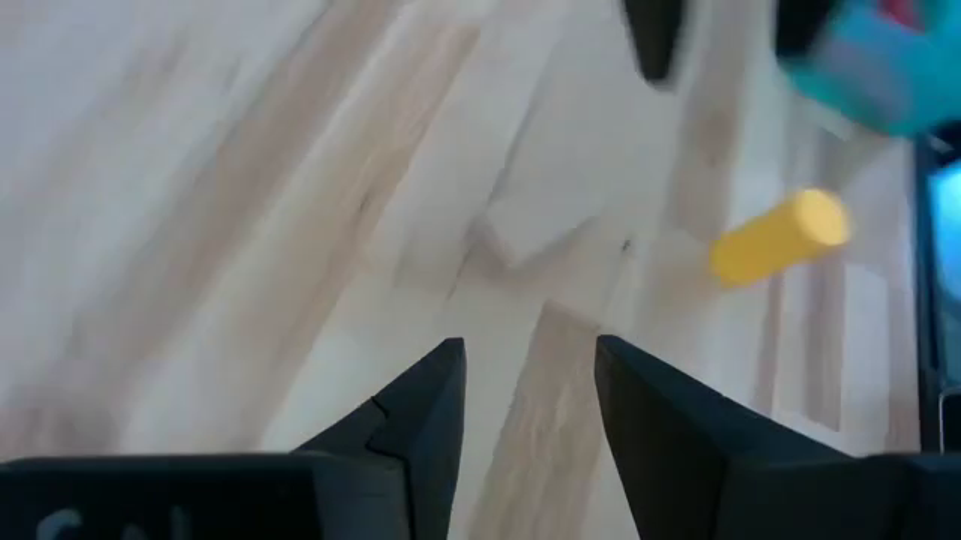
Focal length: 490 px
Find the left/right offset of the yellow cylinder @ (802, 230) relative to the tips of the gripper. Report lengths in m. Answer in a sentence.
The left/right displacement of the yellow cylinder @ (802, 230) relative to the tool tip is 0.134 m to the right.
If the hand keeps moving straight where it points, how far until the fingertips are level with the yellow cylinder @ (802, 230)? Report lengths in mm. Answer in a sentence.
The remaining forward travel before the fingers are even with the yellow cylinder @ (802, 230) is 117 mm.
